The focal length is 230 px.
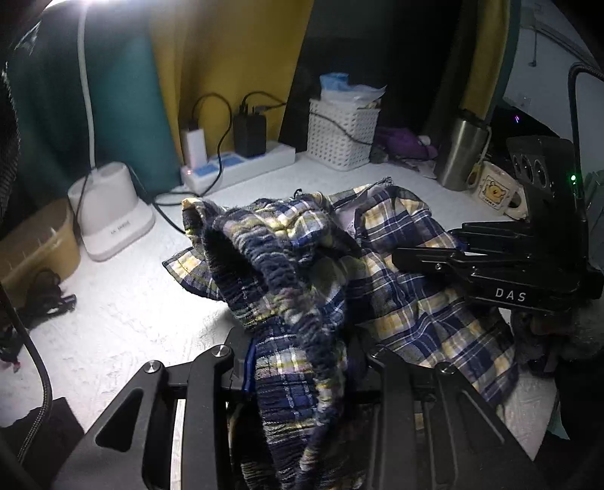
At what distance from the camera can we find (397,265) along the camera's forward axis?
16.3 cm

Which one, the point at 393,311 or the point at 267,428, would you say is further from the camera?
the point at 393,311

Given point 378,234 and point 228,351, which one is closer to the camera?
point 228,351

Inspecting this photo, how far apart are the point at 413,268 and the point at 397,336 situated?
0.052 meters

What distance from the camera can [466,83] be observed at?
0.424 meters

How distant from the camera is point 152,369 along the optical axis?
6.3cm

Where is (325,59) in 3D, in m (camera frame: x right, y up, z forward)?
(0.039, 0.308, 0.279)

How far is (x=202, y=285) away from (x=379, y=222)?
0.130m

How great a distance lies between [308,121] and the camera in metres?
0.360

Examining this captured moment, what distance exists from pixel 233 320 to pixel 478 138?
0.462 meters

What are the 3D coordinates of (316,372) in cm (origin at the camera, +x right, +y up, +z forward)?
(0.5, -4.3, 7.3)

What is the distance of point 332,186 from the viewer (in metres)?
0.330

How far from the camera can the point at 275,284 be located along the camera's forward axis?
2.99 inches

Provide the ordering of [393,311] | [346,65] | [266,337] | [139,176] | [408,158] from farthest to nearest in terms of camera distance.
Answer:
[408,158], [346,65], [139,176], [393,311], [266,337]

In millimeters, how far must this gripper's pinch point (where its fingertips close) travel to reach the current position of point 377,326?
55

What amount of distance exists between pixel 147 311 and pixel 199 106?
10.60 inches

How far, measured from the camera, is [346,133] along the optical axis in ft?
1.047

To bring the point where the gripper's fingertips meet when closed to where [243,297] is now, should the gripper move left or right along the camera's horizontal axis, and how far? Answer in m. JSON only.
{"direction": "left", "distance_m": 0.023}

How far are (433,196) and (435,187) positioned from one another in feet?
0.143

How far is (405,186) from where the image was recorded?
0.360 meters

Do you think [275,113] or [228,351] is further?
[275,113]

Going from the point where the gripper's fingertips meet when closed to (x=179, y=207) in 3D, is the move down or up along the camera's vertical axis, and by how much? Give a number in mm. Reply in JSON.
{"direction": "up", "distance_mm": 89}

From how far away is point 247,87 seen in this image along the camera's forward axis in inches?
10.59

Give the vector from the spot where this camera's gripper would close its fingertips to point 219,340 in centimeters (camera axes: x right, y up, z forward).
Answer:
(-6.0, -3.2, 2.4)

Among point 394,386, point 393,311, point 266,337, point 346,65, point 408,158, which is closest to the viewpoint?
point 394,386

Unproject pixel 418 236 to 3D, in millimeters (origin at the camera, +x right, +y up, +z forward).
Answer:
(93, 11, 167)

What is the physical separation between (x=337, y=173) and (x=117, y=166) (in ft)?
1.071
